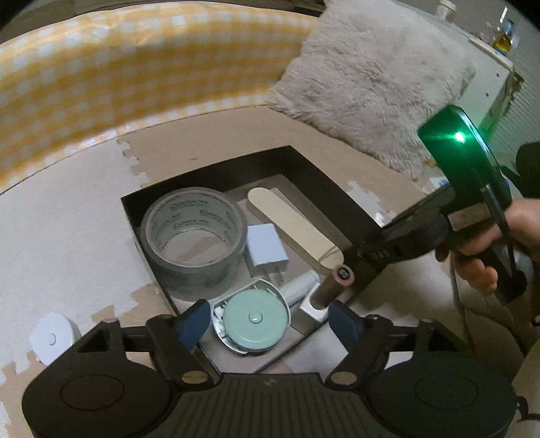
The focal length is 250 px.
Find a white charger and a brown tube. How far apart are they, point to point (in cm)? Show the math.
White charger: at (267, 249), depth: about 23.9 cm
Brown tube: at (334, 283), depth: about 16.3 cm
Difference in the image plane: about 5.0 cm
Depth difference = 23.9 - 16.3 = 7.6 cm
Total distance = sqrt(difference in the image plane^2 + depth difference^2) = sqrt(5.0^2 + 7.6^2) = 9.1 cm
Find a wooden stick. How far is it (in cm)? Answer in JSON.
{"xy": [286, 221], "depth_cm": 27.8}
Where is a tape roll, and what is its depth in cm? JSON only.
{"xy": [192, 236], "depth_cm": 25.6}
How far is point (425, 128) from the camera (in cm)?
11.8
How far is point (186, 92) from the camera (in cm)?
36.8
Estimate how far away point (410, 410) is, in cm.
4.3
